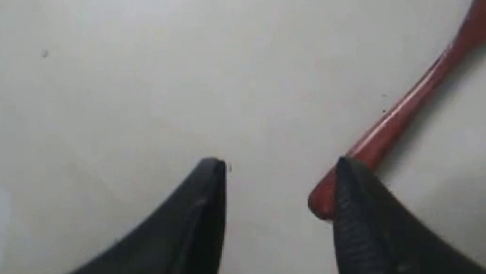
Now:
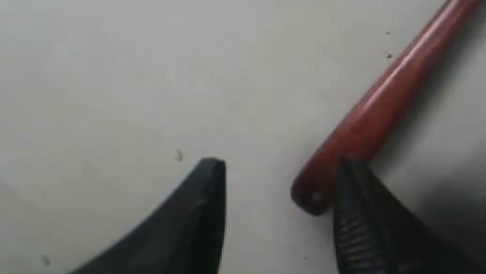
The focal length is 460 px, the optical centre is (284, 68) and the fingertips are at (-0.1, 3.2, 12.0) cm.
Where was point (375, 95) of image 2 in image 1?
[372, 134]
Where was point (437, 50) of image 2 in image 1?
[415, 108]
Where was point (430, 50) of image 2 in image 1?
[410, 107]
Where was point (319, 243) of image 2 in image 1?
[327, 245]
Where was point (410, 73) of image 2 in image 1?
[396, 122]
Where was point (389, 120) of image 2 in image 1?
[381, 152]
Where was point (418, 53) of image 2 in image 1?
[402, 109]
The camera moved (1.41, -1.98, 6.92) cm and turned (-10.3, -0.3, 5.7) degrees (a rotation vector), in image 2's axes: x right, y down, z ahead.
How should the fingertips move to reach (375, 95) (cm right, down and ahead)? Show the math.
Same point in image 1: (372, 134)
Lens distortion: small
Without the rotation = (372, 134) rotated by (10.3, 0.3, -5.7) degrees = (376, 42)
Disparity in y = 42 - 95 = -53 px
Pixels from centre = 42 - 68 = -26 px
Depth = (focal length * move down - pixels from centre * move ahead) / disparity = (460 * (-1.98) - (-26) * 6.92) / (-53) = (-910.8 - (-179.92)) / (-53) = -730.88 / (-53) = 13.8 cm
Right of the camera = (x - centre x) * depth / focal length = (375 - 284) * 13.8 / 460 = 2.7 cm
Down from the camera = (y - centre y) * depth / focal length = (95 - 68) * 13.8 / 460 = 0.8 cm
Offset = (right, down, depth) - fingertips = (2.7, 0.8, 13.8) - (-0.1, 3.2, 12.0) = (2.8, -2.4, 1.8) cm
Between the fingers? no
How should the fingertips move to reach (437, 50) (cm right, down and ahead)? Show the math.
Same point in image 1: (415, 108)
Lens distortion: small
Without the rotation = (415, 108) rotated by (10.3, 0.3, -5.7) degrees = (417, 12)
Disparity in y = 12 - 50 = -38 px
Pixels from centre = 12 - 68 = -56 px
Depth = (focal length * move down - pixels from centre * move ahead) / disparity = (460 * (-1.98) - (-56) * 6.92) / (-38) = (-910.8 - (-387.52)) / (-38) = -523.28 / (-38) = 13.8 cm
Right of the camera = (x - centre x) * depth / focal length = (437 - 284) * 13.8 / 460 = 4.6 cm
Down from the camera = (y - centre y) * depth / focal length = (50 - 68) * 13.8 / 460 = -0.5 cm
Offset = (right, down, depth) - fingertips = (4.6, -0.5, 13.8) - (-0.1, 3.2, 12.0) = (4.7, -3.7, 1.8) cm
Between the fingers? no
